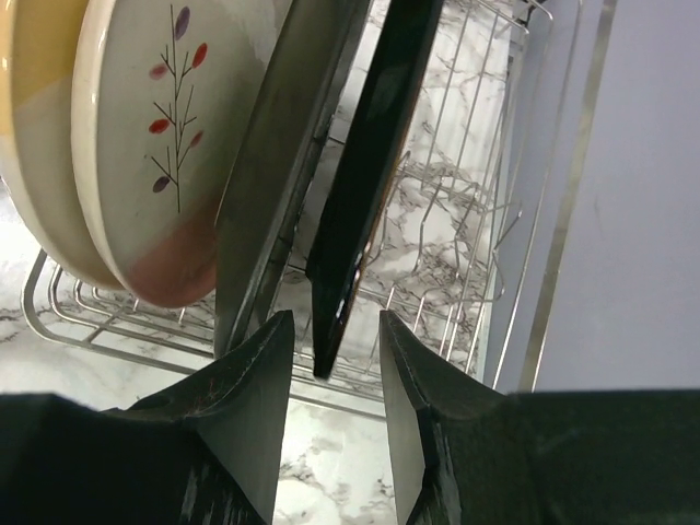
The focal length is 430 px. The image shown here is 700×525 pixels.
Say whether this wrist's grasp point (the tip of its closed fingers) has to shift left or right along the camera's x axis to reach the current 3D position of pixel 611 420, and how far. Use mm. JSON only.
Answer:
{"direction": "right", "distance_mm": 26}

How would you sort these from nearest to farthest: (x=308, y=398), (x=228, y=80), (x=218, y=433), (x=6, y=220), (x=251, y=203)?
(x=218, y=433) < (x=251, y=203) < (x=228, y=80) < (x=6, y=220) < (x=308, y=398)

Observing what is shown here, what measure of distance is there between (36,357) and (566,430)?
350mm

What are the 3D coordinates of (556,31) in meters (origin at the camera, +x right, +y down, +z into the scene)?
(0.207, -0.238, 0.432)

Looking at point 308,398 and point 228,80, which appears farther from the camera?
point 308,398

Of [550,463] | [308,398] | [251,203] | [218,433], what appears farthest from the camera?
[308,398]

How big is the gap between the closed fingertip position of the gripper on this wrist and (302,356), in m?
0.21

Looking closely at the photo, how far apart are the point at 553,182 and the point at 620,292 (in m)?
0.12

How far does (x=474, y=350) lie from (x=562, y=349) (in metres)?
0.08

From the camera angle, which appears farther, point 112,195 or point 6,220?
point 6,220

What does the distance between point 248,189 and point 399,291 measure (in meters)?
0.26

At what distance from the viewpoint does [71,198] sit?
162 mm

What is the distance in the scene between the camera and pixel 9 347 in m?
0.28

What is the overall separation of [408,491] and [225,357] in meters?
0.05

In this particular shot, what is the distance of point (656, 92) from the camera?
1.110ft

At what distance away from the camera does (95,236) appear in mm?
165

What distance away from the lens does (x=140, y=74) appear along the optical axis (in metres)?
0.16

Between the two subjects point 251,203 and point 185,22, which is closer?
point 251,203

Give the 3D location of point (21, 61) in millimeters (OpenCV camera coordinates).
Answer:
(-100, -61, 129)

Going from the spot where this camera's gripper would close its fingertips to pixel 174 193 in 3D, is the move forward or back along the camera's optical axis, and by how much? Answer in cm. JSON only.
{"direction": "forward", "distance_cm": 6.3}

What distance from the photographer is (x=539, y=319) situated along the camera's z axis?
40.0 centimetres

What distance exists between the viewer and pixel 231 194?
158mm

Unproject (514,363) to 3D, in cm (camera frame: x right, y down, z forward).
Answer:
(16.1, 9.8, 42.5)

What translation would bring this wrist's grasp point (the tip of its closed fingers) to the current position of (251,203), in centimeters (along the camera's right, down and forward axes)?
(-2.7, -4.0, -0.8)

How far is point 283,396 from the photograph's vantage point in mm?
127

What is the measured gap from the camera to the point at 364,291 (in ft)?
1.24

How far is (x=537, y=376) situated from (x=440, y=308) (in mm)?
114
